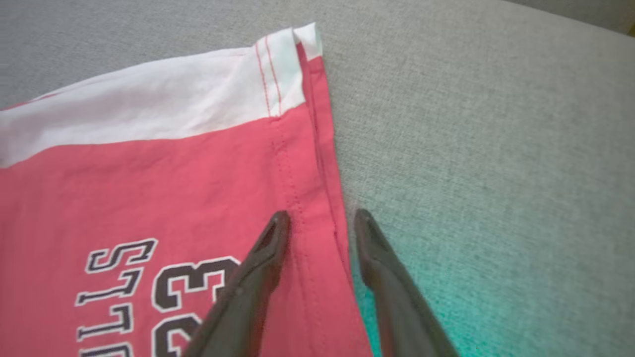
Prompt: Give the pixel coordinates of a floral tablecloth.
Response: Not in the image.

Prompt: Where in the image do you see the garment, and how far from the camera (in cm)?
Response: (149, 178), 11.4 centimeters

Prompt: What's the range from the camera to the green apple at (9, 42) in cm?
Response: No green apple visible.

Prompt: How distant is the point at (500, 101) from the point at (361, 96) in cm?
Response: 6.7

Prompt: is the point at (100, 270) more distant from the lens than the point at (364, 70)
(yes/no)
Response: No.

